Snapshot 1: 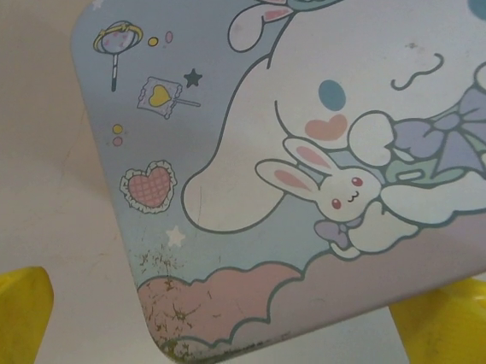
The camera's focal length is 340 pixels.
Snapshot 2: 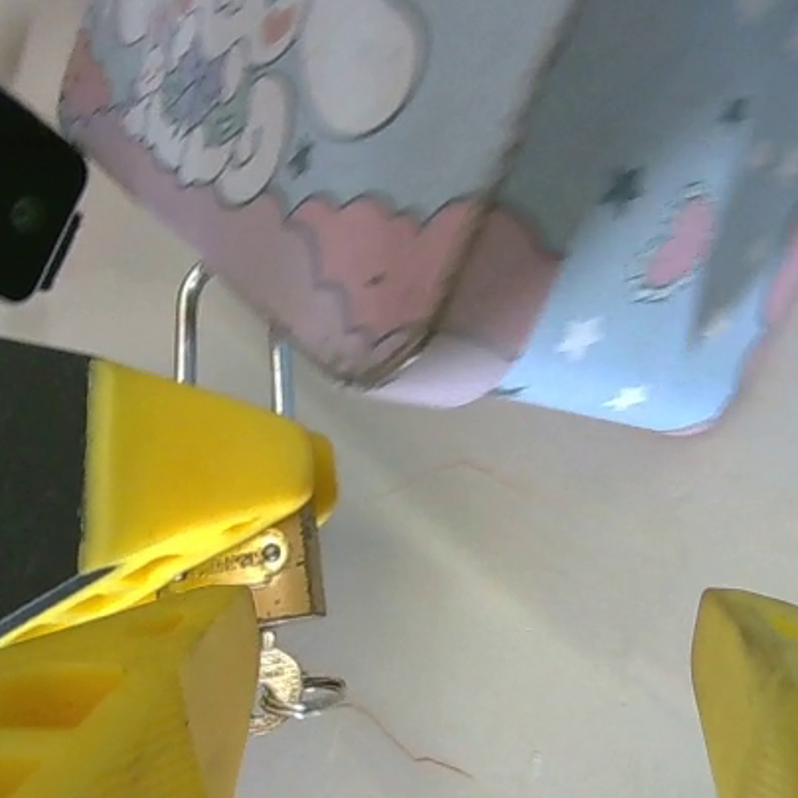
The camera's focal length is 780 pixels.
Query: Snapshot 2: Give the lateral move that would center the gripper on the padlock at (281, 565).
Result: 1.4in left
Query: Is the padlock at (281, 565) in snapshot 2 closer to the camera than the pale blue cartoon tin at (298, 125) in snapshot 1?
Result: No
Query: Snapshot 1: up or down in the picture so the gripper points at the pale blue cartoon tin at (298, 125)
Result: Up
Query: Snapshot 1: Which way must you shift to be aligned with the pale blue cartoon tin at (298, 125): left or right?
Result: Right
